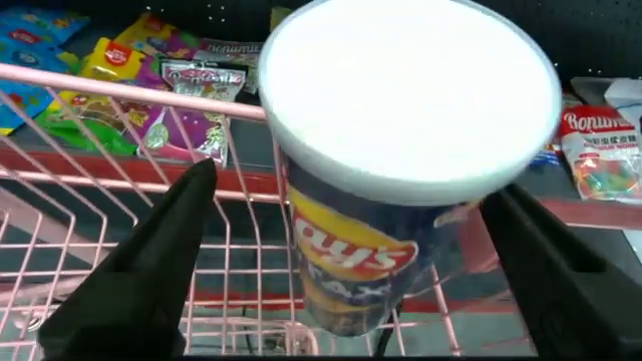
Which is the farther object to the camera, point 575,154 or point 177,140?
point 575,154

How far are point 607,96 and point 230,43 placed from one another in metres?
0.64

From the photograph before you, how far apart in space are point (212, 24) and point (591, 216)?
65.4cm

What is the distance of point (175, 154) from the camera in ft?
1.27

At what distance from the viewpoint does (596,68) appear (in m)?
0.64

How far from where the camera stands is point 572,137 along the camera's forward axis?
49.8 centimetres

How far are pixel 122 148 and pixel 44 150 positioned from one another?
3.06 inches

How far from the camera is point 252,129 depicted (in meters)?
0.45

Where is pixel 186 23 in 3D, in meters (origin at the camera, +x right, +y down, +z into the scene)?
(-0.212, -0.250, 0.510)

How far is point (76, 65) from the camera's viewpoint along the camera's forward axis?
1.456 ft

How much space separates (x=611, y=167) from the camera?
49.3cm

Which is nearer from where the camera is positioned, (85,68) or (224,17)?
(85,68)

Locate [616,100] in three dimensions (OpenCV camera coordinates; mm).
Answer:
(504, -140, 557)

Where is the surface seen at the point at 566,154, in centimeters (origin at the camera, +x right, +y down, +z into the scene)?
(37.8, -4.3, 50.2)

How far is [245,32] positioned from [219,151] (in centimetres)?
24.5

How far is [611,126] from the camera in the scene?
0.52 meters

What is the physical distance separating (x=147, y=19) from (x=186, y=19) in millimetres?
54

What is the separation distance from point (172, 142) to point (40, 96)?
0.584 ft

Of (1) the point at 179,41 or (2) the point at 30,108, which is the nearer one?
(2) the point at 30,108

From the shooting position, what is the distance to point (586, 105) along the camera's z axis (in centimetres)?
54.3

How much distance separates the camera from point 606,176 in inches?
19.14
